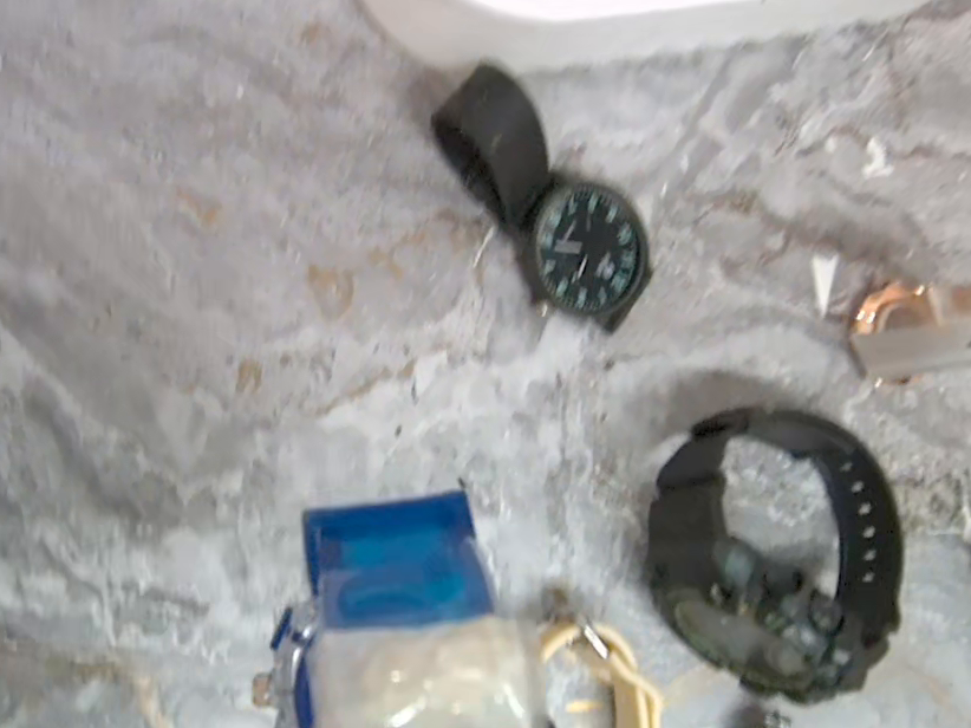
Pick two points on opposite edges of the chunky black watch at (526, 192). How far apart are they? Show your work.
True span ~ 8.2 cm
Opposite edges: (443, 104), (633, 305)
Span in the image = sqrt((633 - 443)**2 + (305 - 104)**2) = 277 px
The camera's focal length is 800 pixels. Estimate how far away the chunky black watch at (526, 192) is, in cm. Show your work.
Depth = focal length * true span / span in the image = 800 * 8.2 / 277 = 23.7 cm
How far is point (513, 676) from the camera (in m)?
0.071
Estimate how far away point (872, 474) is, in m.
0.244
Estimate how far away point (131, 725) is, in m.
0.205
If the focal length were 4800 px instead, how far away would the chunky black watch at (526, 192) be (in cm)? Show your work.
Depth = focal length * true span / span in the image = 4800 * 8.2 / 277 = 142.1 cm
